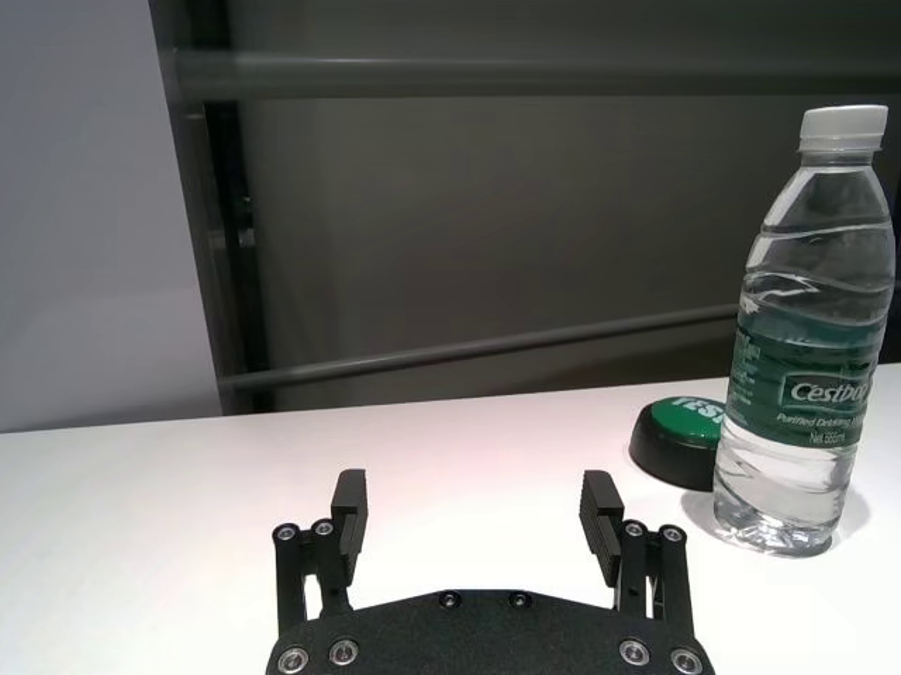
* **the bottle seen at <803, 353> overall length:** 22.2 cm.
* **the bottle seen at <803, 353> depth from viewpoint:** 25.6 cm.
